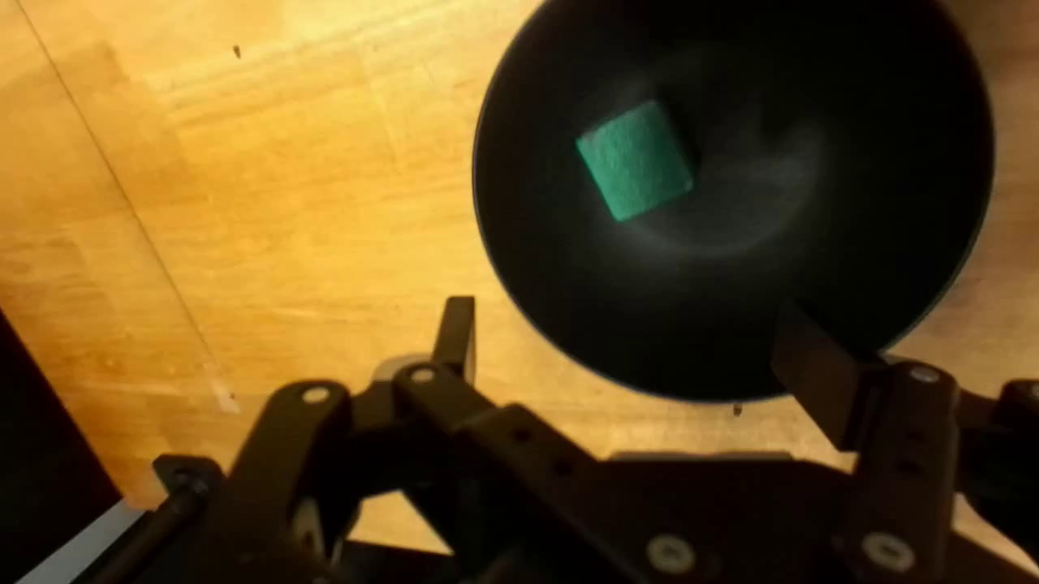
How wide must the gripper open to fit around the green block? In centimeters, please. Return JSON.
Answer: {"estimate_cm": 4.4}
What is the distance between the camera and the black bowl? In centimeters, please. Return JSON.
Answer: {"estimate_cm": 23.5}
